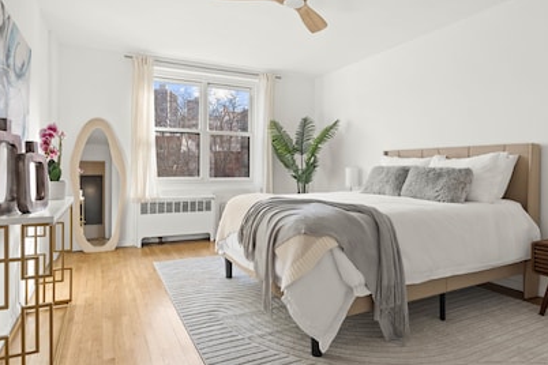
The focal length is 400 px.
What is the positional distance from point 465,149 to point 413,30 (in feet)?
4.73

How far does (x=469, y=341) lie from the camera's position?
230cm

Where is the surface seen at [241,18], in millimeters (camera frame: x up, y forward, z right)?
(1612, 3977, -292)

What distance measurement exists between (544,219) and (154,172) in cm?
456

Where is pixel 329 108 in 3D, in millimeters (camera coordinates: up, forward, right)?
(1175, 6235, 892)

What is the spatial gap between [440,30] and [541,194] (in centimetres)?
201

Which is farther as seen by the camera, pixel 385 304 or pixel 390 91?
pixel 390 91

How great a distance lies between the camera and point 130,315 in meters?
3.08

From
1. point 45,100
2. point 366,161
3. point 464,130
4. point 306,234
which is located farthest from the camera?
point 366,161

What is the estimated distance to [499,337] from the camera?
2.33m

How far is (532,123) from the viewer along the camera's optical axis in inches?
121

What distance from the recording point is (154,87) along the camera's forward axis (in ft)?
19.1

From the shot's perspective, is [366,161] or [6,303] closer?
[6,303]

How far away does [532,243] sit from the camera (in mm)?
2704

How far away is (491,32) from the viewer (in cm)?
340

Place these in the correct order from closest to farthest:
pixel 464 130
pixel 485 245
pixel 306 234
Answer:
pixel 306 234
pixel 485 245
pixel 464 130

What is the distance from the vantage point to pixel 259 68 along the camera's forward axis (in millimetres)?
5986

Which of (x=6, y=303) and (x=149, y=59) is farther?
(x=149, y=59)

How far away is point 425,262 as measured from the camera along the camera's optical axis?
246cm

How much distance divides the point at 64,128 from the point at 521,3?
5.15 meters

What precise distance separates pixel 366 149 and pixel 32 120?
362 cm

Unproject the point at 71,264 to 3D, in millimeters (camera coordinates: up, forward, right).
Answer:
(-859, 4669, -2082)

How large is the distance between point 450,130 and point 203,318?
9.42ft
